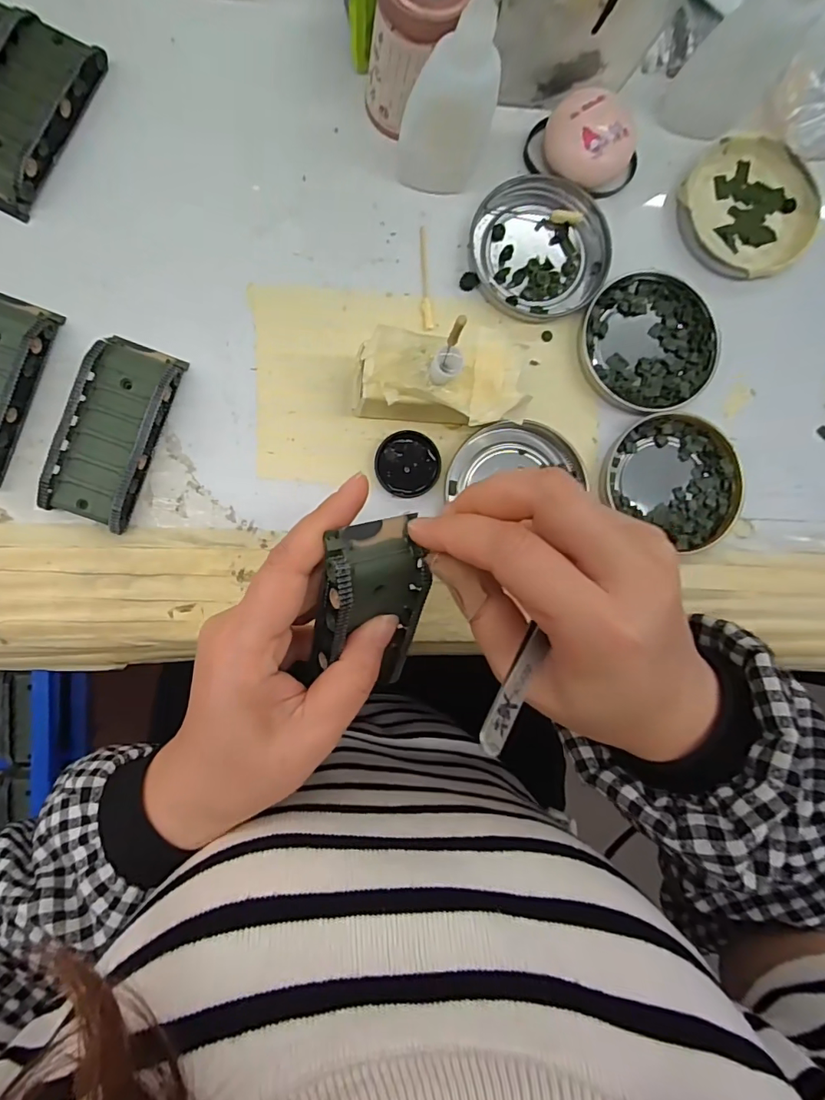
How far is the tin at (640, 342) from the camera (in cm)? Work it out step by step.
Edge pixels: (648, 271), (648, 413)
True size ~ 8.1 cm
Size in pixels = 413 - 271 = 142 px
Focal length ~ 490 px
Depth = focal length * true size / size in pixels = 490 * 8.1 / 142 = 28.0 cm
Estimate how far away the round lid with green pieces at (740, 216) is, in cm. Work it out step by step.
Edge pixels: (676, 207), (821, 207)
True size ~ 8.4 cm
Size in pixels = 821 - 676 = 145 px
Depth = focal length * true size / size in pixels = 490 * 8.4 / 145 = 28.4 cm
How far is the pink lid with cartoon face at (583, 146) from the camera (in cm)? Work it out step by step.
Edge pixels: (590, 86), (590, 193)
True size ~ 5.9 cm
Size in pixels = 193 - 86 = 107 px
Depth = focal length * true size / size in pixels = 490 * 5.9 / 107 = 27.0 cm
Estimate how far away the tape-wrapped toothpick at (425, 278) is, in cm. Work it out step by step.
Edge pixels: (420, 228), (430, 331)
True size ~ 5.8 cm
Size in pixels = sqrt((430 - 420)**2 + (331 - 228)**2) = 103 px
Depth = focal length * true size / size in pixels = 490 * 5.8 / 103 = 27.6 cm
